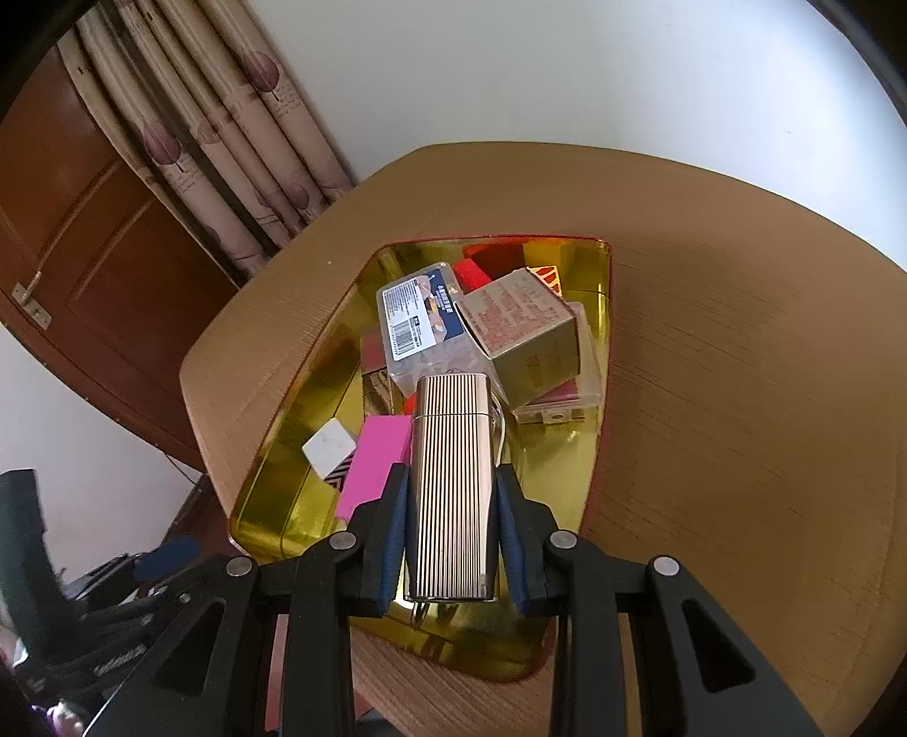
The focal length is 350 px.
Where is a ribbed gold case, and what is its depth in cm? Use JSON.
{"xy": [451, 488], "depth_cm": 9.9}
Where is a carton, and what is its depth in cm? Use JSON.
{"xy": [525, 329], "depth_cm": 14.2}
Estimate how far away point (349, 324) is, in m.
0.235
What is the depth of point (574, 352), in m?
0.153
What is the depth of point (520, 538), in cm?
7.6
